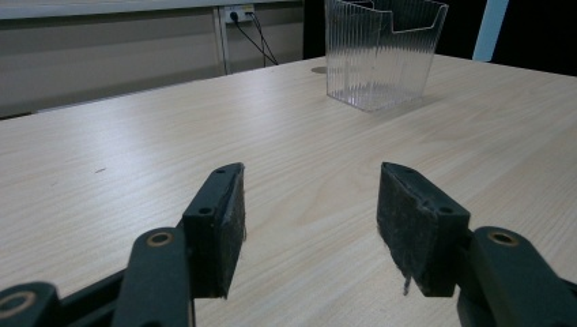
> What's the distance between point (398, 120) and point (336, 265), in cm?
21.3
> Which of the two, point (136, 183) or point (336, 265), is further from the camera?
point (136, 183)
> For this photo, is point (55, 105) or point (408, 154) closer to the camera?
point (408, 154)
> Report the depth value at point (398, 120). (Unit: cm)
32.2
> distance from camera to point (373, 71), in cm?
31.3
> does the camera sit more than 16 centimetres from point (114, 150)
yes
